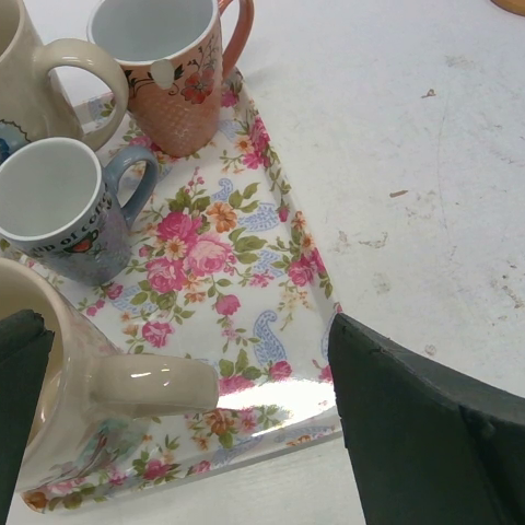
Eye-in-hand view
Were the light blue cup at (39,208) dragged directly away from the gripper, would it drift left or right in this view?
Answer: Left.
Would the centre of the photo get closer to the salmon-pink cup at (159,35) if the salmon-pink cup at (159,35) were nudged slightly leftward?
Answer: No.
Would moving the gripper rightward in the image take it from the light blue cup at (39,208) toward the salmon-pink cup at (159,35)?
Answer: Yes.
